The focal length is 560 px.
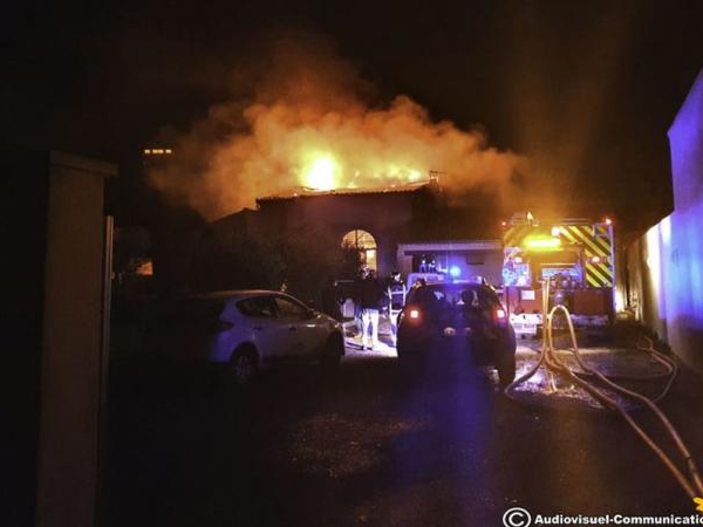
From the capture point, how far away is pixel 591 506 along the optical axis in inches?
141

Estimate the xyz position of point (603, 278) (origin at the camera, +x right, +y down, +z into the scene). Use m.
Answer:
(5.45, 0.31, 12.00)

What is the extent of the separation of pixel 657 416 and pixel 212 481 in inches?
168

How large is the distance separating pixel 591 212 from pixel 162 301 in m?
24.0

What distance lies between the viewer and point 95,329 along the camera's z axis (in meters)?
2.73

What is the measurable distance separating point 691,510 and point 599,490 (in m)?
0.56

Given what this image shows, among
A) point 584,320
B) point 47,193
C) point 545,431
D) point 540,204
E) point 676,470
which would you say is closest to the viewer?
point 47,193

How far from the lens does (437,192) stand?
24.8 meters

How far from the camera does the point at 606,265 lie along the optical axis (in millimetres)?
12032

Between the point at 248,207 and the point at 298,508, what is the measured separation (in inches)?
917

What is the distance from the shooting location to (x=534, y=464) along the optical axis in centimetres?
439

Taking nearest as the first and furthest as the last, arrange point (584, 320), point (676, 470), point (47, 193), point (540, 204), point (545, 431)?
point (47, 193) < point (676, 470) < point (545, 431) < point (584, 320) < point (540, 204)

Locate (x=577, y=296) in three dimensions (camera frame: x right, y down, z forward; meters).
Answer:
(4.82, 0.71, 11.89)

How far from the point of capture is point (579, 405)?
6142 millimetres

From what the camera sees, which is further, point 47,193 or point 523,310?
point 523,310

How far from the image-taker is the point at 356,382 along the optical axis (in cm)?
806

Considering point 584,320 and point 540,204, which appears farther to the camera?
point 540,204

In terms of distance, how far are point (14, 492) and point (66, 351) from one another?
0.62 metres

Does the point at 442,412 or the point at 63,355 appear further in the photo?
the point at 442,412

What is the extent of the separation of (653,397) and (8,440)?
253 inches

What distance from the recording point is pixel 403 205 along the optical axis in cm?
2350

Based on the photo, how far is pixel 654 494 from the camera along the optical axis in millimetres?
3730

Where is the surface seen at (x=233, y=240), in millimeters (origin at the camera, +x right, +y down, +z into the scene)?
(-2779, -542, 13453)
